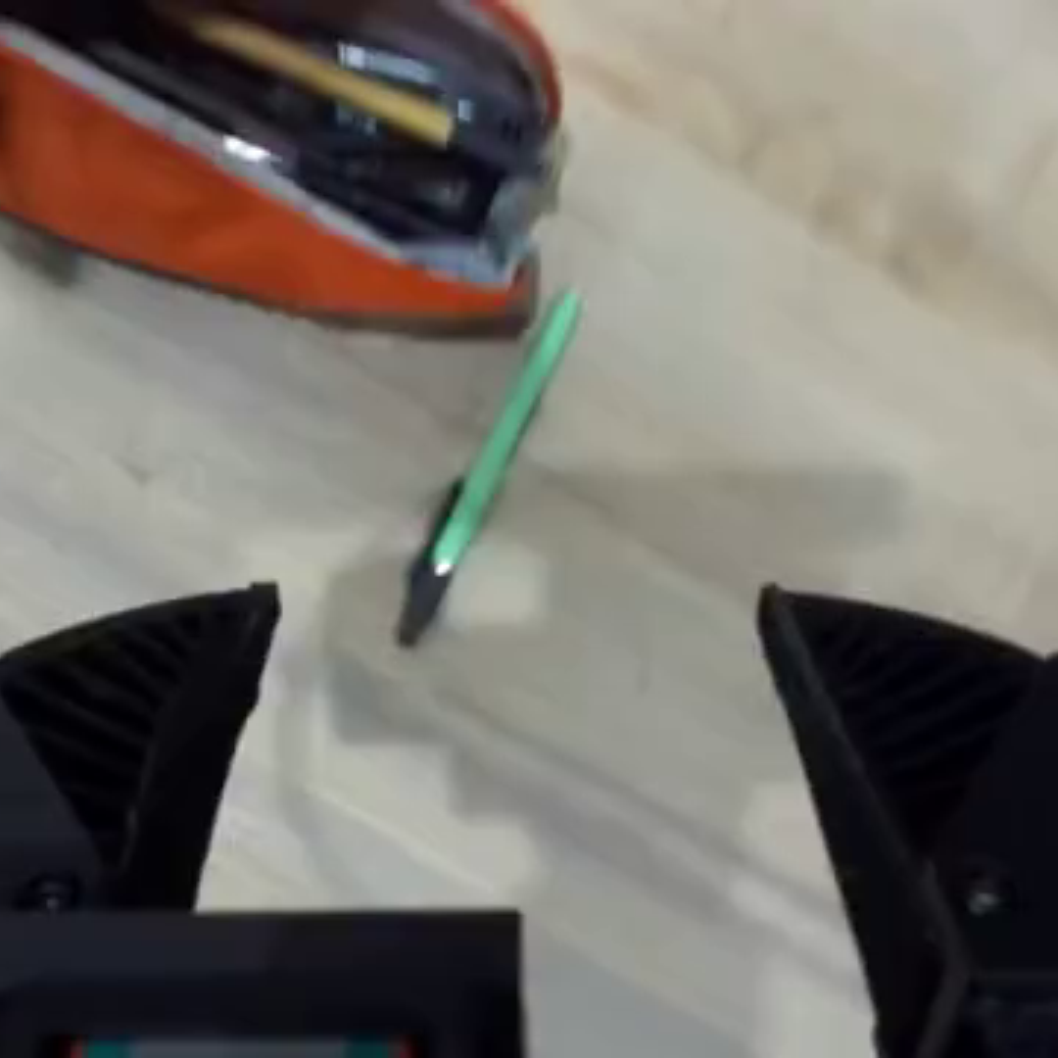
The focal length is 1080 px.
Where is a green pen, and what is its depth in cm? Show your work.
Location: (477, 489)
Edge pixels: (399, 639), (573, 292)
Apparent size = sqrt((573 - 399)^2 + (639 - 292)^2) = 388 px
True size ≈ 14.4 cm
Distance = focal length * true size / apparent size = 1080 * 14.4 / 388 = 40.1 cm
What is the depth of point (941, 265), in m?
0.408
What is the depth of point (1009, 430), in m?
0.411
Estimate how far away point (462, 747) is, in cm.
40.5
